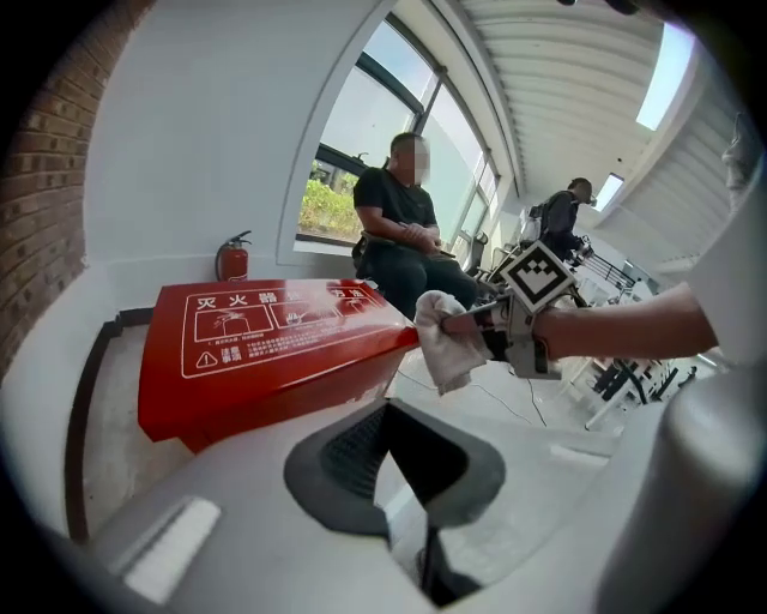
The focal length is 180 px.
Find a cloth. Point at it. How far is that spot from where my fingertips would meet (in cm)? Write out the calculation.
Where the fingertips would meet: at (397, 391), depth ≈ 11.0 cm
Cloth: at (446, 347), depth ≈ 28.2 cm
Ahead = object depth - fingertip depth = 28.2 - 11.0 = 17.2 cm
Right of the fingertips ≈ 9.1 cm
Down from the fingertips ≈ 1.0 cm
Straight-line distance = sqrt(ahead^2 + right^2 + down^2) = sqrt(17.2^2 + 9.1^2 + 1.0^2) = 19.5 cm
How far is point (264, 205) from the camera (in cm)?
75.7
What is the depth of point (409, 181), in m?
0.882
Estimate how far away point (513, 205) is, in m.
3.418
